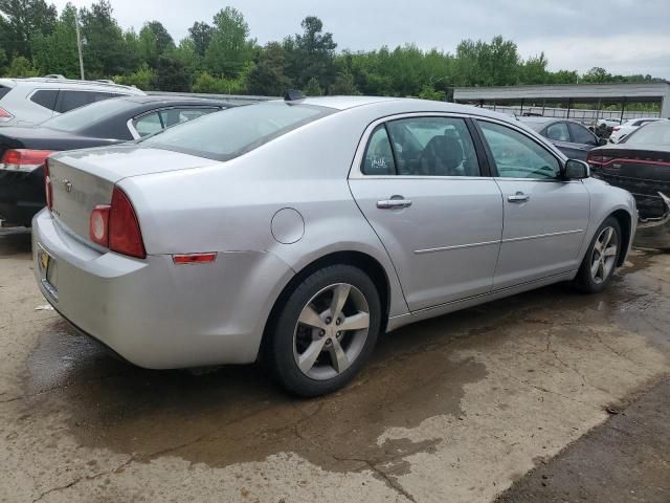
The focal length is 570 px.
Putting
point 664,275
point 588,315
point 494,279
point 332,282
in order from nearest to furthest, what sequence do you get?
point 332,282 < point 494,279 < point 588,315 < point 664,275

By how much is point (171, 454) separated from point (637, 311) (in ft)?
12.6

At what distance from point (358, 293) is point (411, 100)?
4.63 feet

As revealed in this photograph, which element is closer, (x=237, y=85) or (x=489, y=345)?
(x=489, y=345)

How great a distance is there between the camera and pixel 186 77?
221ft

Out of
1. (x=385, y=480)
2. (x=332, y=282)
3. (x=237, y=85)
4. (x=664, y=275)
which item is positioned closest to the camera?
(x=385, y=480)

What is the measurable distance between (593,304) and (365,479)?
3185mm

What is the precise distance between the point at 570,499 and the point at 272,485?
3.93 feet

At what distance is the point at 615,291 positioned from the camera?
5172 millimetres

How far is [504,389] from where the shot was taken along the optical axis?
3207 millimetres

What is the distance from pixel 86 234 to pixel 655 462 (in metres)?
2.80

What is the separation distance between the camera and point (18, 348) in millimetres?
3416

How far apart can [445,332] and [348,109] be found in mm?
1740

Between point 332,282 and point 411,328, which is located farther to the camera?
point 411,328

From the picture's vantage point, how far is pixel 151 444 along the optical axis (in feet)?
8.34

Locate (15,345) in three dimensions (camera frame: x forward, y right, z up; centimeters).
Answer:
(346, -193, -56)

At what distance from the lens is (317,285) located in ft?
9.12

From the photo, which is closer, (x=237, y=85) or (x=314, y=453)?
(x=314, y=453)

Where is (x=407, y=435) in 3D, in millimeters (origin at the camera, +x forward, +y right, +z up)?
(2703, 343, -866)

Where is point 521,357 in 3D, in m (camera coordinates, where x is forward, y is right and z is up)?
(3.64, 1.19, -0.68)

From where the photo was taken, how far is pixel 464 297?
143 inches

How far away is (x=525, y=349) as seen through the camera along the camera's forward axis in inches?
149

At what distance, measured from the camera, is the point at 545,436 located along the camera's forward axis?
9.01 feet
